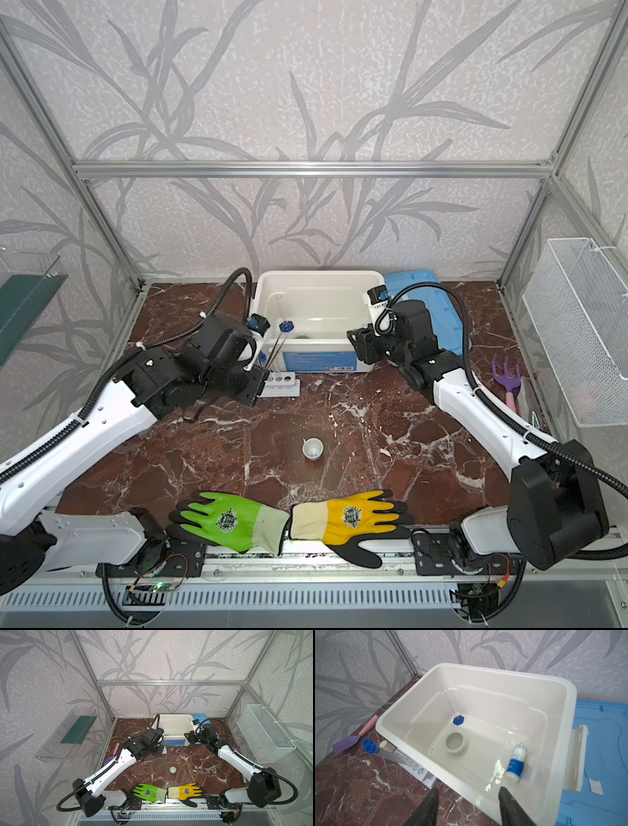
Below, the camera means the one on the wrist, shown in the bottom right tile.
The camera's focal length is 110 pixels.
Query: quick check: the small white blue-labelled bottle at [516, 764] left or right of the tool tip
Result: Right.
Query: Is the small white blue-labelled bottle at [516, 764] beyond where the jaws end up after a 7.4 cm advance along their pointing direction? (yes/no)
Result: Yes.
